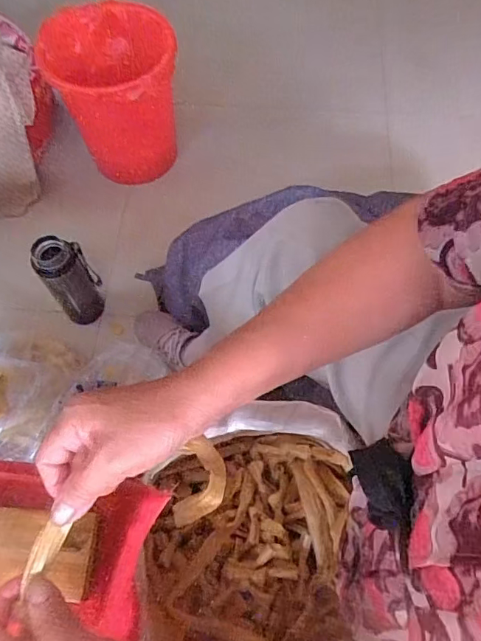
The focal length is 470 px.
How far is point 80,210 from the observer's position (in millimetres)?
1079

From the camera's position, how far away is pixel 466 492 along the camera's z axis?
236 mm

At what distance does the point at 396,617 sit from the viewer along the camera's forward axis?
0.30 m

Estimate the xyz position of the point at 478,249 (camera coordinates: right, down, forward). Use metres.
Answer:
(0.138, -0.041, 0.274)

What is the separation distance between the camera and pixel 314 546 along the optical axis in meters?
0.55

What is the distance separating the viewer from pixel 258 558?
54.6 centimetres

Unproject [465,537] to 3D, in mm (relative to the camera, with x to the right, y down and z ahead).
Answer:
(108, 104, 225)

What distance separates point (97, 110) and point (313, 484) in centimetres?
73.5

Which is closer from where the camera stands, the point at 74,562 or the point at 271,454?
the point at 74,562

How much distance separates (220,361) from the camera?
0.31 m

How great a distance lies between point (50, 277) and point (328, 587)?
0.59 meters

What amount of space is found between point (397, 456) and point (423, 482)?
0.104ft

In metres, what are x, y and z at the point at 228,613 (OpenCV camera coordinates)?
(-0.013, 0.325, 0.521)

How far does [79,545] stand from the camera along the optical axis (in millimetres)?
346

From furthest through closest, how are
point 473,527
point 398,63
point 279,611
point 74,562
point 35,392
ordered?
point 398,63 > point 35,392 > point 279,611 > point 74,562 > point 473,527

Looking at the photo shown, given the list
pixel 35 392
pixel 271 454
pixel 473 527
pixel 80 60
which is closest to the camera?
pixel 473 527

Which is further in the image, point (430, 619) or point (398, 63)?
point (398, 63)

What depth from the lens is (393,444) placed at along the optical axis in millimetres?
347

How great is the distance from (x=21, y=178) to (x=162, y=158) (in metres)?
0.29

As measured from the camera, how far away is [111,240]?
116.3 centimetres

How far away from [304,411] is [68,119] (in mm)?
775

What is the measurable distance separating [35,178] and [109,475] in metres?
0.87
